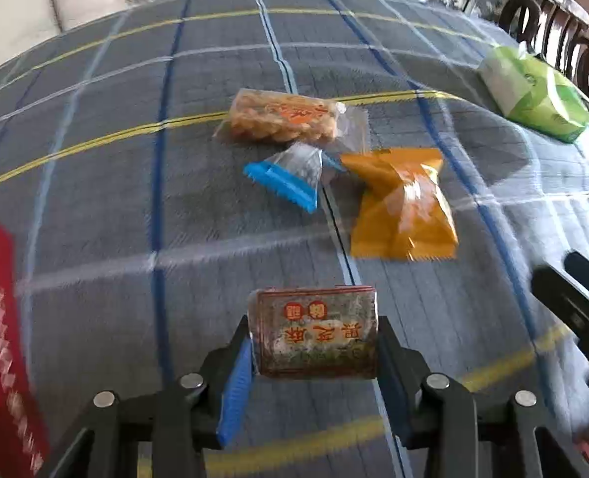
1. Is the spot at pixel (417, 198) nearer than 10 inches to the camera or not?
Yep.
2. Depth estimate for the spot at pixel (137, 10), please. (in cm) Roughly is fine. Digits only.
32
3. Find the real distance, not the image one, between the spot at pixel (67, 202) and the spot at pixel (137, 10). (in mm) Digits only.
370
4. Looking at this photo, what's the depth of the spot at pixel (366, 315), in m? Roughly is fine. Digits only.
0.10
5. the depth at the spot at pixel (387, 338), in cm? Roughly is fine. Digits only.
9
